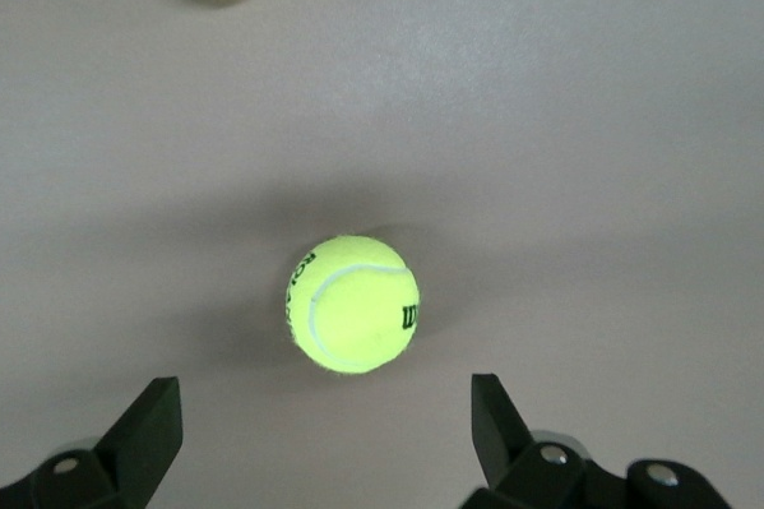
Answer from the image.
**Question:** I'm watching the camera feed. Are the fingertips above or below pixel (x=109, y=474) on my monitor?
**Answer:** Above.

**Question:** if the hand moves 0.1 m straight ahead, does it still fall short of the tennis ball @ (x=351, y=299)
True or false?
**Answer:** False.

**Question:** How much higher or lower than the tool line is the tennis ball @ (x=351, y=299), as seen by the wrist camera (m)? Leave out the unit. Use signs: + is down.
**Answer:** -0.009

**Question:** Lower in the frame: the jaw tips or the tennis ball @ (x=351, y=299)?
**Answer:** The jaw tips.

